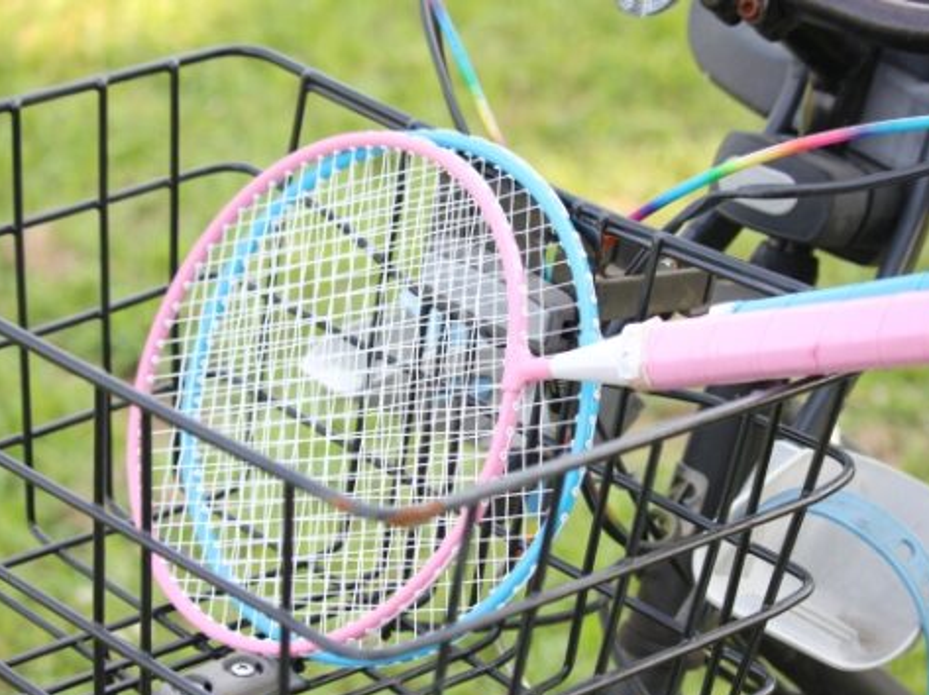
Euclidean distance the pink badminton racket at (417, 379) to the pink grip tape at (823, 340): 8.9 inches
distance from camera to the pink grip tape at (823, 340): 40.5 inches
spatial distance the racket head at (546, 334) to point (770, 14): 6.0 inches
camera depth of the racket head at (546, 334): 45.4 inches
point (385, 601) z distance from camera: 45.5 inches
